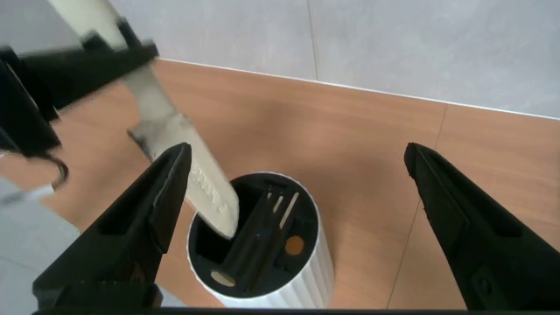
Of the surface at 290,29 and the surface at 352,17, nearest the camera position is the surface at 352,17.
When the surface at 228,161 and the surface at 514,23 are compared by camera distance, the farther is the surface at 228,161.
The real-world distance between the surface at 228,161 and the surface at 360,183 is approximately two hundred eighty-nine millimetres.
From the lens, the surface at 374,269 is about four hundred thirty-five millimetres away.
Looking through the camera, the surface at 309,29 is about six hundred forty-three millimetres away.
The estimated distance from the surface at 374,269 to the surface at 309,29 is five hundred twelve millimetres.
